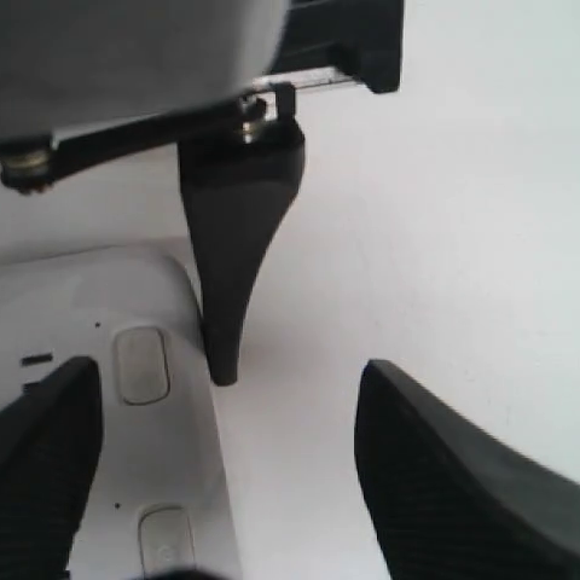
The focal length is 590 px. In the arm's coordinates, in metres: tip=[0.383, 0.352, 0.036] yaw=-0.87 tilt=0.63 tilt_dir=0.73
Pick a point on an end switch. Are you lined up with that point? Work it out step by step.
End switch: at (141, 366)
Spot straight below the gripper: (228, 433)
Gap right in the image ~ -0.022 m
Gap up in the image ~ 0.016 m
Image right, in the arm's axes = (cos(yaw), sin(yaw)) = (cos(-0.87), sin(-0.87)) = (0.645, -0.764)
Image up, in the arm's axes = (-sin(yaw), cos(yaw)) = (0.764, 0.645)
Move = gap right * image right + gap up * image up = -0.022 * (0.645, -0.764) + 0.016 * (0.764, 0.645) = (-0.002, 0.027) m
Target = tip + move = (0.383, 0.352) + (-0.002, 0.027) = (0.381, 0.379) m
Length of the move = sqrt((-0.002)**2 + 0.027**2) = 0.027 m
Lined up (within 0.02 m)? 0.027 >= 0.02, so no
